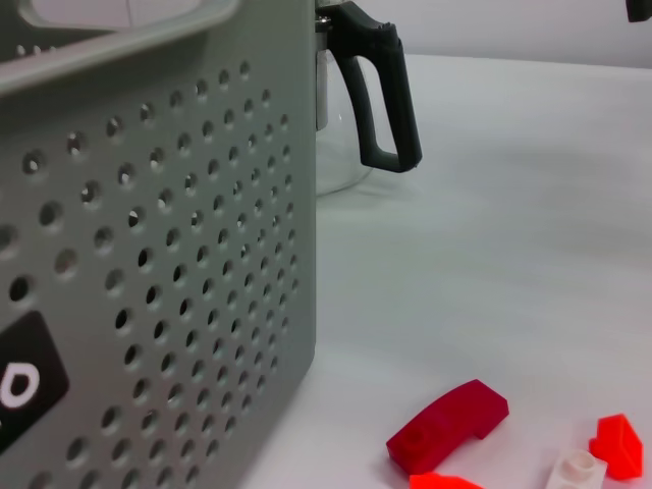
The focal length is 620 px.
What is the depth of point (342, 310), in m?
0.313
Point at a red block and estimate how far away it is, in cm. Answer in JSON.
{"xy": [472, 410], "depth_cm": 23.3}
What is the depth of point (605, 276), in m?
0.328
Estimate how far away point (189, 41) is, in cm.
14.2
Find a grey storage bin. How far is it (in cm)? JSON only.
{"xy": [157, 143], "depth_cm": 13.9}
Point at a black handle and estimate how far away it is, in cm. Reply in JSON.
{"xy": [357, 35], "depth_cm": 37.2}
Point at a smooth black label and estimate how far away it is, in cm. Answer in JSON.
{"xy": [33, 372], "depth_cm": 11.8}
